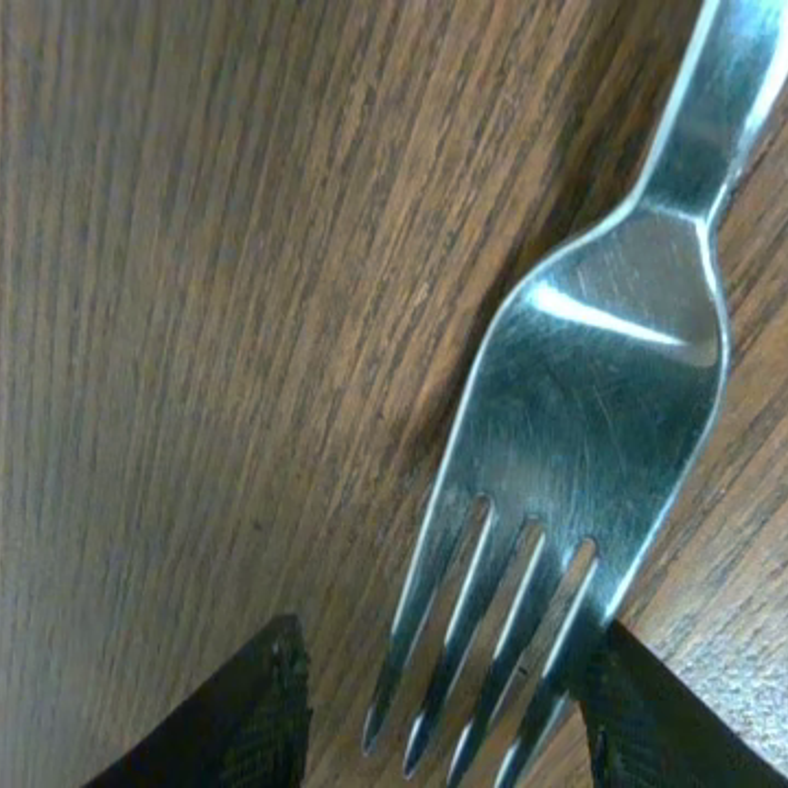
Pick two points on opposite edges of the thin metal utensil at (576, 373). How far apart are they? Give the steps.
Real span ≈ 2.6 cm
Endpoints: (485, 343), (713, 419)
Span in pixels = √((713 - 485)² + (419 - 343)²) = 240 px
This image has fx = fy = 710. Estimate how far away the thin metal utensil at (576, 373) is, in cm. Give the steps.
Depth = focal length × real span / span in pixels = 710 × 2.6 / 240 = 7.7 cm
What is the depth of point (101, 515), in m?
0.115
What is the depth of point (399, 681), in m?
0.110
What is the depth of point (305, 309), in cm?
8.6
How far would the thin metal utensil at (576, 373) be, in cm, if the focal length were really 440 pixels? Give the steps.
Depth = focal length × real span / span in pixels = 440 × 2.6 / 240 = 4.8 cm
